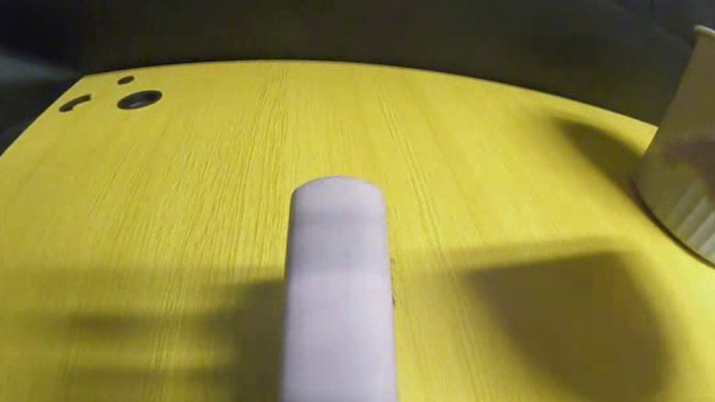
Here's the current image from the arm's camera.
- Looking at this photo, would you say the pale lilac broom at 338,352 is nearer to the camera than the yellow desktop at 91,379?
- yes
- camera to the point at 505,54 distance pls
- 0.553 m
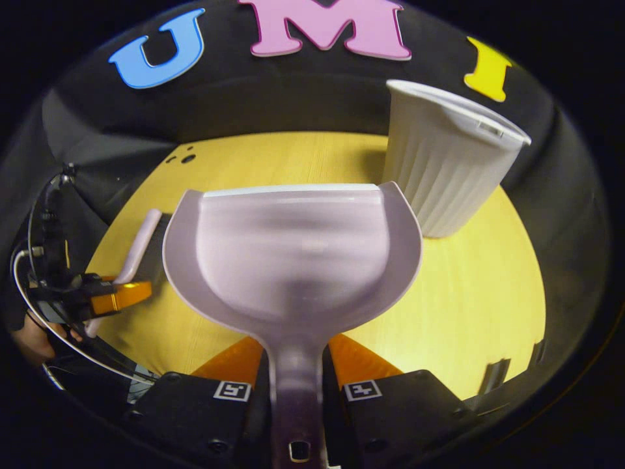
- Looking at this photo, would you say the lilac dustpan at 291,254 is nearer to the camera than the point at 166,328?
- yes
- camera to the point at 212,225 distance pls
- 0.182 m
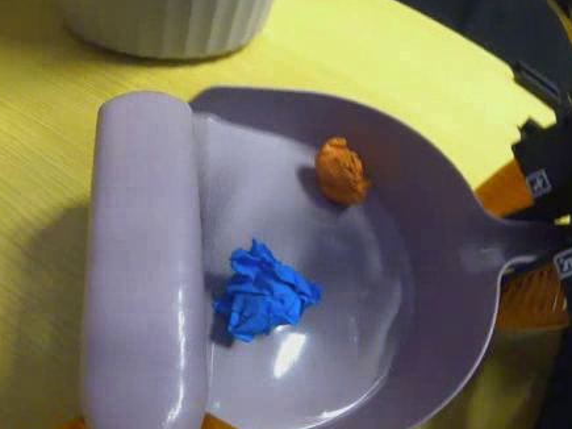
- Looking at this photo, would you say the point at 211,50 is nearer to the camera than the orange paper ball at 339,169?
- no
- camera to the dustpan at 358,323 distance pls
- 0.217 m
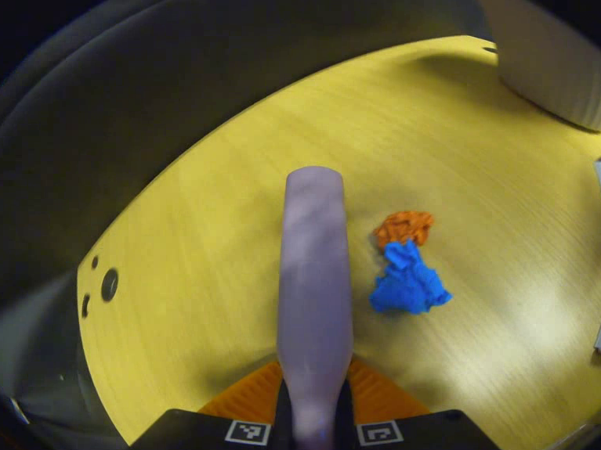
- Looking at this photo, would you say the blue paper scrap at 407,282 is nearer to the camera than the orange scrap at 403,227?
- yes
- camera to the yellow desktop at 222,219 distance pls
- 0.235 m
